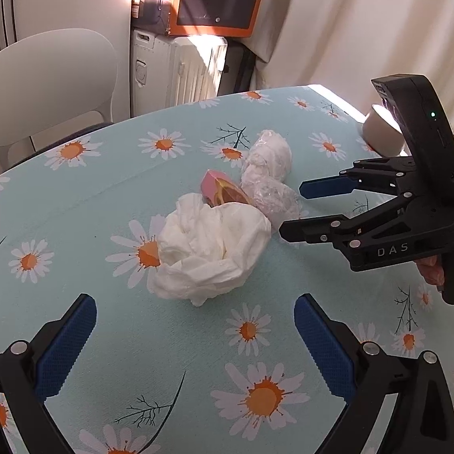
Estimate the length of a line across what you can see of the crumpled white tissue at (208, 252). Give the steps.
Actual span ~ 5.9 cm
Edges: (156, 241), (256, 262)
Span in the image = sqrt((256 - 156)**2 + (262 - 241)**2) = 102 px
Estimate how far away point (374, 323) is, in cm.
17.2
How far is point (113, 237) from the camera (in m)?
0.190
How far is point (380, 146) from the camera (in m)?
0.333
